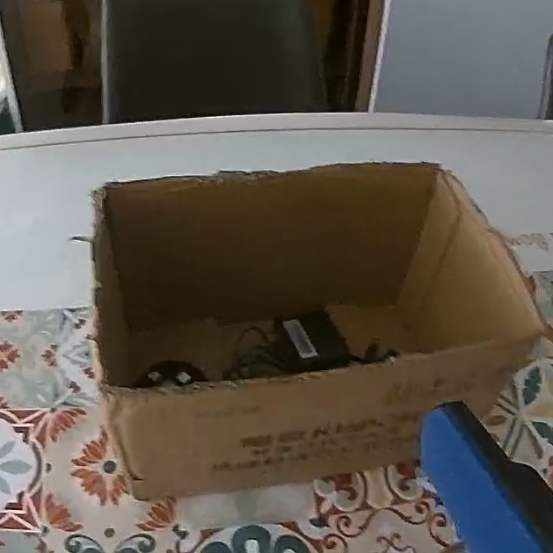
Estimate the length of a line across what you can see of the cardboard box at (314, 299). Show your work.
Real size ~ 19.4 cm
Edge pixels: (300, 171), (333, 473)
Apparent size = sqrt((333 - 300)**2 + (473 - 171)**2) = 304 px
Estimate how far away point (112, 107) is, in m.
0.911
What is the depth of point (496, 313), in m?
0.289
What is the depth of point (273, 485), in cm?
33.9
